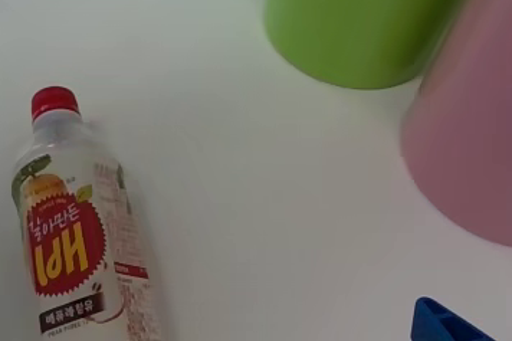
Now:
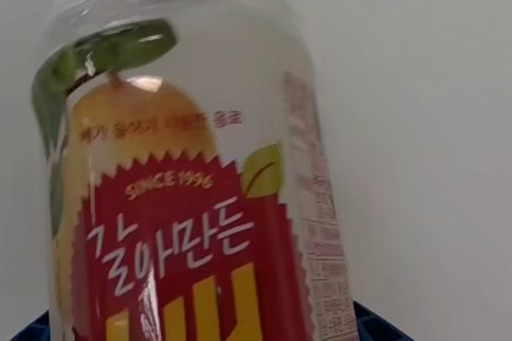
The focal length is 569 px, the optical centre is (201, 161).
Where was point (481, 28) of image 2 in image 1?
[233, 145]
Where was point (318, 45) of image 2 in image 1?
[155, 162]
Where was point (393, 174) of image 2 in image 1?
[192, 213]
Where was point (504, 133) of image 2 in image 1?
[246, 189]
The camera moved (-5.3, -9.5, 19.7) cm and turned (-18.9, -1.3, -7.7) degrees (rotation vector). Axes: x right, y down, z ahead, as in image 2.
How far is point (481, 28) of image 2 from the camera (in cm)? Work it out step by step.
In image 1: (233, 145)
Lens distortion: small
Corrected for the turn = (233, 145) rotated by (18.9, 1.3, 7.7) degrees = (264, -46)
Shift in x = 264 - 481 = -217 px
Pixels from centre = 264 - 201 = 63 px
Depth = (focal length * move right - pixels from centre * move ahead) / shift = (569 * (-5.3) - 63 * 19.7) / (-217) = (-3015.7 - 1241.1) / (-217) = -4256.8 / (-217) = 19.6 cm
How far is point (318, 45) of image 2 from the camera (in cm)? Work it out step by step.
In image 1: (155, 162)
Lens distortion: small
Corrected for the turn = (155, 162) rotated by (18.9, 1.3, 7.7) degrees = (179, -38)
Shift in x = 179 - 318 = -139 px
Pixels from centre = 179 - 201 = -22 px
Depth = (focal length * move right - pixels from centre * move ahead) / shift = (569 * (-5.3) - (-22) * 19.7) / (-139) = (-3015.7 - (-433.4)) / (-139) = -2582.3 / (-139) = 18.6 cm
